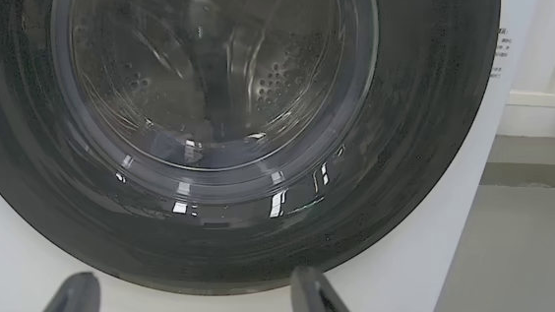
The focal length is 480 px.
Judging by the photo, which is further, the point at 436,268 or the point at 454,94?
the point at 436,268

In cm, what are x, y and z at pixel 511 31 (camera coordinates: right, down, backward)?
(20.8, -11.0, -47.2)

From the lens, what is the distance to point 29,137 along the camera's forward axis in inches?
16.23

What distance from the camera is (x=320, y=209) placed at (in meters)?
0.480

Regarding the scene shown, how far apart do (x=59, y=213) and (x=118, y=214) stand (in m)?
0.056

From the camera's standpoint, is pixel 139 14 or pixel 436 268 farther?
pixel 436 268

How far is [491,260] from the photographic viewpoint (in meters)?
1.023

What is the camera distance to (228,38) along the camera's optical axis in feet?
1.527

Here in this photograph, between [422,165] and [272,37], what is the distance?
0.185m

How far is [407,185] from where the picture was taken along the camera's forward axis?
474 mm

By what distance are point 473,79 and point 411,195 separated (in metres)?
0.117

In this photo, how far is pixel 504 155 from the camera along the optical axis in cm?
142.1

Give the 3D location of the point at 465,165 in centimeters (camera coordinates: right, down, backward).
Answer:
(18.9, 1.2, -51.7)

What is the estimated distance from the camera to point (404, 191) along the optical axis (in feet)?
1.562

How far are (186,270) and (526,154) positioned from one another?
1.256 meters

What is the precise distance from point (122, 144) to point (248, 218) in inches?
5.82

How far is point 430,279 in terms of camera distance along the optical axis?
1.871 feet

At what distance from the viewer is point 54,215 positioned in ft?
1.420

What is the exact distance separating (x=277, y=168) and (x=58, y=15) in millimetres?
255

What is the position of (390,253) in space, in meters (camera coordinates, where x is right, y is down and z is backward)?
(0.123, 0.110, -0.547)

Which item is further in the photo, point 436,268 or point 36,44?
point 436,268
